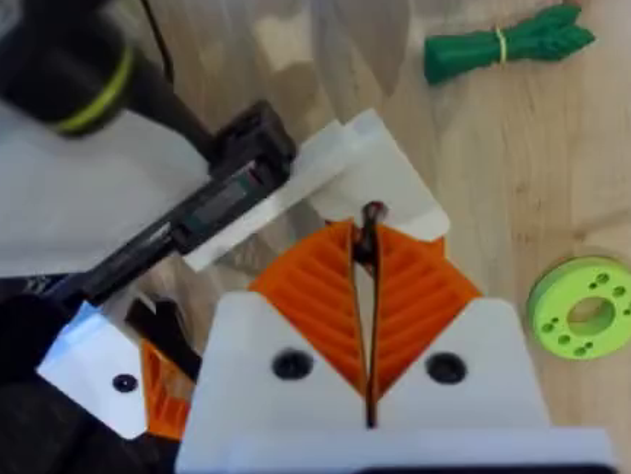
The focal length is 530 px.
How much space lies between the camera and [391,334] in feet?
0.512

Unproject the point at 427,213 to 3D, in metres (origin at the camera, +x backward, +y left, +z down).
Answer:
(-0.211, -0.045, -0.009)

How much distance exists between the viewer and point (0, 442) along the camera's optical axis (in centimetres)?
183.0

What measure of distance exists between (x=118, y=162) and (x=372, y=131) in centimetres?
9.1

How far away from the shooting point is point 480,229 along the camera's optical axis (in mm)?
402

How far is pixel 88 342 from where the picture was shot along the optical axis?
22.4cm

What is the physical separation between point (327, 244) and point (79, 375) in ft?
0.415

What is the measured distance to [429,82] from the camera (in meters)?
0.346

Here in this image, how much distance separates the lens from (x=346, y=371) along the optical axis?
0.146 meters

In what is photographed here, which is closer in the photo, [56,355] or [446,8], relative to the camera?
[56,355]

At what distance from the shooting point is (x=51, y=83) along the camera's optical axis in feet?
0.245

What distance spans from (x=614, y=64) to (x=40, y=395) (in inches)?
72.00

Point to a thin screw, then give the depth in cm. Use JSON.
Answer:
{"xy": [370, 254], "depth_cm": 18.2}

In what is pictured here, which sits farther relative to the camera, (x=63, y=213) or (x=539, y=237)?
(x=539, y=237)

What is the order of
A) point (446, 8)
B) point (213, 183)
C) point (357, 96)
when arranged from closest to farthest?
point (213, 183) < point (446, 8) < point (357, 96)

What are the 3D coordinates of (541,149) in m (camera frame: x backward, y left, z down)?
(-0.371, -0.162, -0.063)

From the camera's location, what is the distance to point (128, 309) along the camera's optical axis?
0.238m

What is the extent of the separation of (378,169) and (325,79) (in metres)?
0.176
